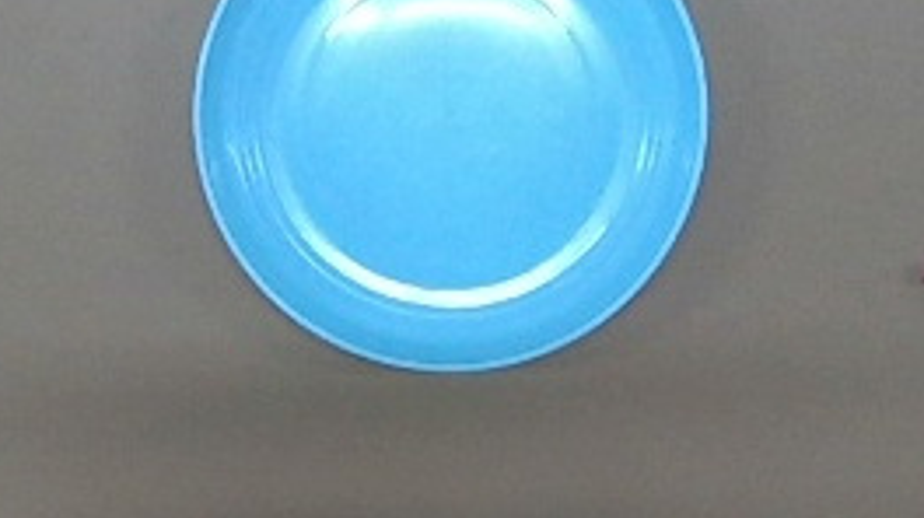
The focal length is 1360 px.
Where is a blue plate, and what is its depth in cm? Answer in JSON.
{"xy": [453, 68], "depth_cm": 53.8}
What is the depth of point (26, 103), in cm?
54.6
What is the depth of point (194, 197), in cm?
55.0
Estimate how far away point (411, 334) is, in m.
0.541
